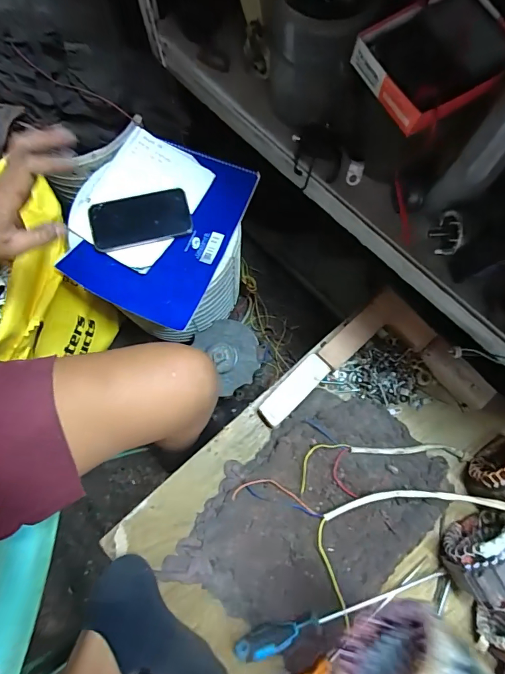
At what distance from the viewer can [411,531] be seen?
0.55m

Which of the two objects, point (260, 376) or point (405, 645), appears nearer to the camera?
point (405, 645)

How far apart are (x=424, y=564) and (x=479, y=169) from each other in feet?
1.79

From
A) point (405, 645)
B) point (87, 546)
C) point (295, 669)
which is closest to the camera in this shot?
point (405, 645)

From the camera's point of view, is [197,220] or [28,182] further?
[197,220]

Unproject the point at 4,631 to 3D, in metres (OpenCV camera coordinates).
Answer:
(-0.308, 0.365, 0.489)

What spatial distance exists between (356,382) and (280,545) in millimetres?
262

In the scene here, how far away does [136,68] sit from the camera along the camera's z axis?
26.44 inches

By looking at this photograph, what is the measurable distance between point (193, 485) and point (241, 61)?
0.66 meters

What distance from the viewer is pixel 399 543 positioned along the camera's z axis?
1.788ft

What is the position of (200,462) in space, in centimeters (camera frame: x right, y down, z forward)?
(-7.9, 19.1, 60.1)

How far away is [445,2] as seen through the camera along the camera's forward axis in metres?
0.46

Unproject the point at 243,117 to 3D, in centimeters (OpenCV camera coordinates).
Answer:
(-1.4, -34.7, 62.5)

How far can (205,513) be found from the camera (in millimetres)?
571

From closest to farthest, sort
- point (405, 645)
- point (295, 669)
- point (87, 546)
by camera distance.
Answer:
point (405, 645), point (295, 669), point (87, 546)

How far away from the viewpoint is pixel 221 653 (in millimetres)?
548

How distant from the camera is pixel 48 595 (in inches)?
33.54

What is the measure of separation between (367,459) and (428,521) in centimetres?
11.5

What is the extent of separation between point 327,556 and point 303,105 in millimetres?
652

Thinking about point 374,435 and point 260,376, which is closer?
point 374,435

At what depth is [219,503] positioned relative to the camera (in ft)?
1.88

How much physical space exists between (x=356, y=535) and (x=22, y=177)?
1.930 ft

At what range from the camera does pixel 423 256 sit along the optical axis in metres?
0.58
